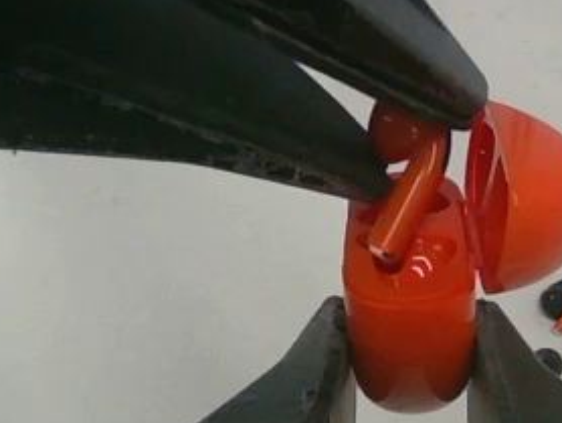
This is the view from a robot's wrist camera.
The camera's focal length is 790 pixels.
Camera distance of point 370,316? Roughly is fine.
4 in
Camera distance of the open red case at pixel 413,324? Roughly is fine.
4 in
Camera distance of the red earbud at pixel 405,215? Roughly is fine.
5 in
Camera distance of point 328,158? Roughly is fine.
5 in
Camera distance of point 89,138? Roughly is fine.
4 in
